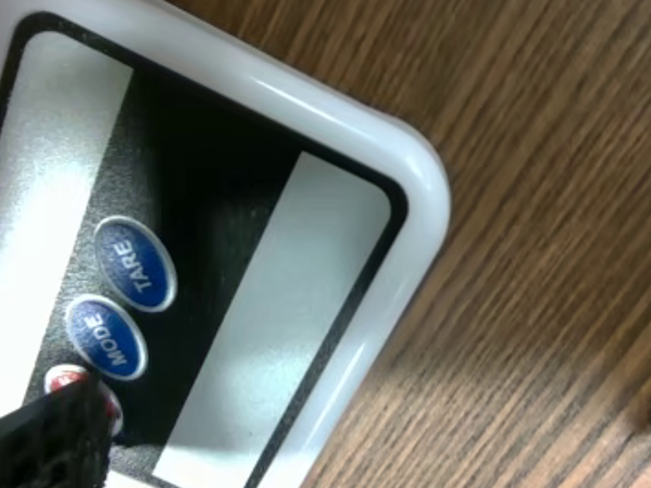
[request] Must the end effector translate rightward to align with the scale at pixel (x=112, y=206)? Yes or no?
[reply] no
[request] Must the end effector translate rightward to align with the TARE button at pixel (x=132, y=257)? Yes or no?
[reply] no
[request] in gripper frame, up/down to the TARE button at pixel (x=132, y=257)?
[reply] Looks like 3 cm up.
[request] how far away is the scale at pixel (x=112, y=206) from the camera in this shot
[reply] Depth: 8 cm.
